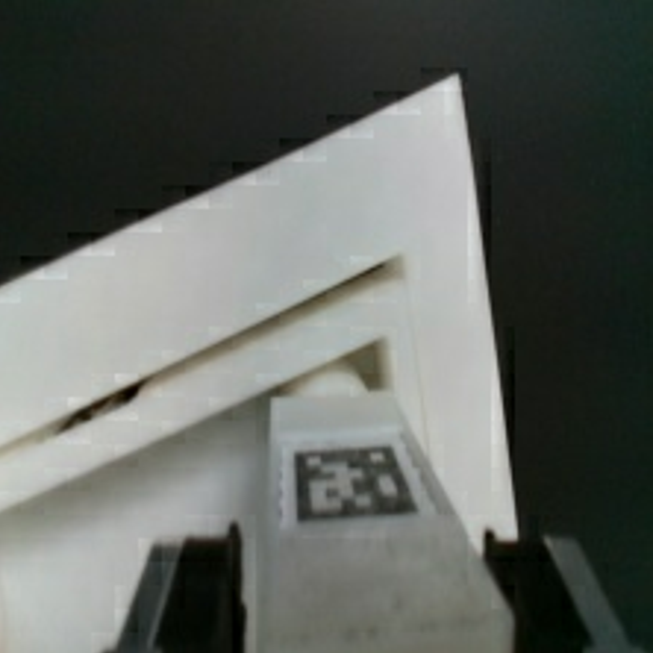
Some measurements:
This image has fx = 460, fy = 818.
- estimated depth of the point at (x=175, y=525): 5.5 inches
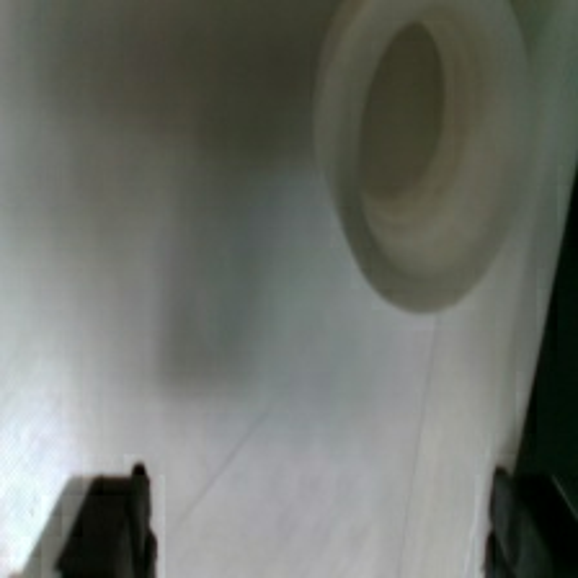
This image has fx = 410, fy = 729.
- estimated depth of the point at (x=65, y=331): 4.6 inches
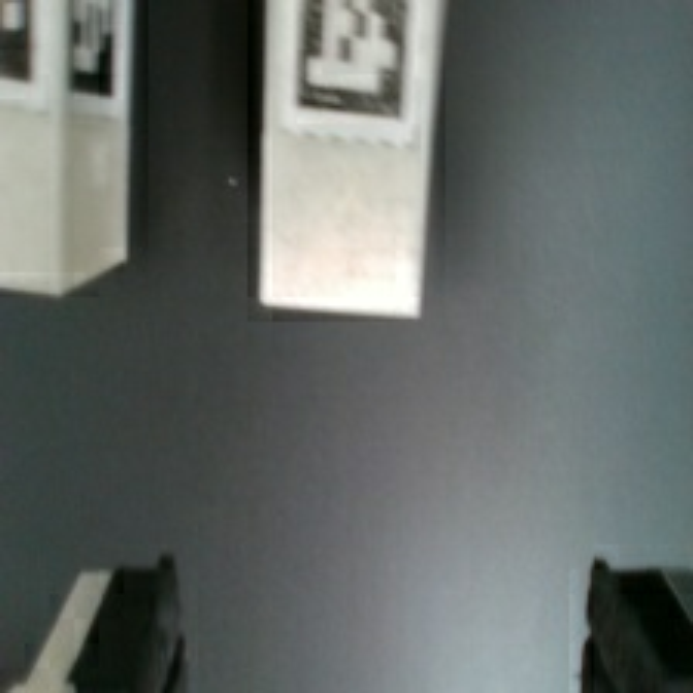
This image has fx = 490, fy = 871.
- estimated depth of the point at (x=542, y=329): 5.0 inches
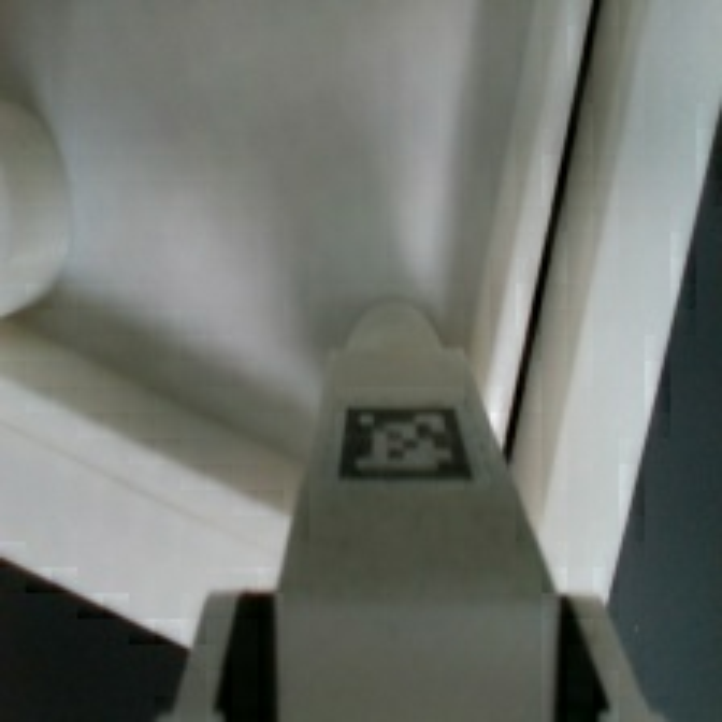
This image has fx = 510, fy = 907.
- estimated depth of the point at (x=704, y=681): 6.3 inches
